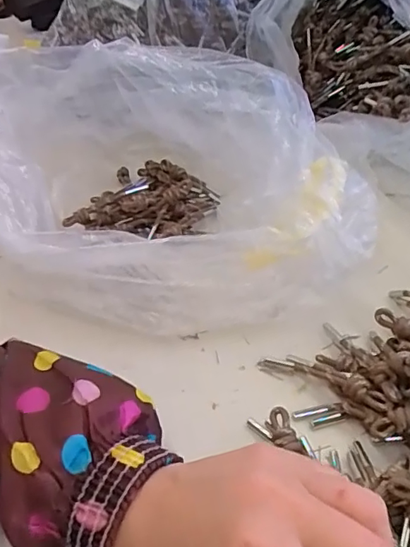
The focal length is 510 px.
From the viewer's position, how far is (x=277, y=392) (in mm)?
376

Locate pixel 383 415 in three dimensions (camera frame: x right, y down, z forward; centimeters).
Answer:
(11.2, 9.0, 33.3)

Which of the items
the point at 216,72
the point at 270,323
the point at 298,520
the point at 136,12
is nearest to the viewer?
the point at 298,520

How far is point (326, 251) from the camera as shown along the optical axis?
1.246ft

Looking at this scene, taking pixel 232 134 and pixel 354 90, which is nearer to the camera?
pixel 232 134

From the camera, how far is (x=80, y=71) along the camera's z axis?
0.521m

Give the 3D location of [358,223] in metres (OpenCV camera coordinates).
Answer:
(0.124, -0.041, 0.417)

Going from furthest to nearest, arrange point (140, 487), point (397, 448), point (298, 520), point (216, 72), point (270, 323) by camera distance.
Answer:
point (216, 72) → point (270, 323) → point (397, 448) → point (140, 487) → point (298, 520)

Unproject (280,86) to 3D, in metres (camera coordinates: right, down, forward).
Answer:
(0.068, -0.168, 0.449)

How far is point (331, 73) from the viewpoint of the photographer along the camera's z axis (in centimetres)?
68.4

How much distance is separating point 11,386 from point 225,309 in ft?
0.590

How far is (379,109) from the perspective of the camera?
1.892ft

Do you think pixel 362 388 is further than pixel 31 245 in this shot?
No

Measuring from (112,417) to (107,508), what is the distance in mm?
46

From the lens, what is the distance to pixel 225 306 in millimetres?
405

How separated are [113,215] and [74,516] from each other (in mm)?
340

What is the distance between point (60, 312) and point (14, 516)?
8.84 inches

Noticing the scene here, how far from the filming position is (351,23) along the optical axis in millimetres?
696

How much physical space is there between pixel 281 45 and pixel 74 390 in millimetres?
462

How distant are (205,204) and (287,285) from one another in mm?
176

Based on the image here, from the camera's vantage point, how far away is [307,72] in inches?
26.73

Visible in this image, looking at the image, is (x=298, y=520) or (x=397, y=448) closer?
(x=298, y=520)

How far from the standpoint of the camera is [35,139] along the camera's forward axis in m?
0.559
